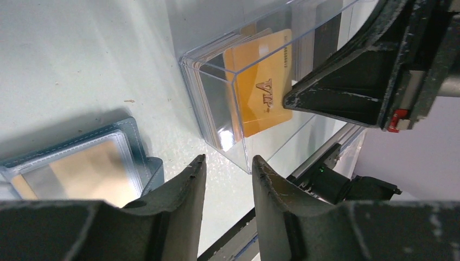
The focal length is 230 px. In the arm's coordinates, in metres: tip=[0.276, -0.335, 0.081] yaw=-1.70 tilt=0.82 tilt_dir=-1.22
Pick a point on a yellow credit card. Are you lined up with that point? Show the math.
Yellow credit card: pixel (262, 84)
Where the gripper would land if lowered vertically: (169, 122)
Offset right in the picture ≈ 0.069 m
Offset up in the picture ≈ 0.026 m
Picture right, in the arm's axes = (cos(yaw), sin(yaw)) = (cos(-1.70), sin(-1.70)) = (-0.129, -0.992)
Picture up, in the arm's axes = (-sin(yaw), cos(yaw)) = (0.992, -0.129)
Move = offset right × picture right + offset up × picture up = 0.069 × (-0.129, -0.992) + 0.026 × (0.992, -0.129) = (0.017, -0.072) m
Goal = tip + move = (0.276, -0.335) + (0.017, -0.072) = (0.293, -0.407) m
Distance to move = √(0.017² + (-0.072)²) = 0.074 m
Lined up (within 0.02 m)? 0.074 ≥ 0.02, so no
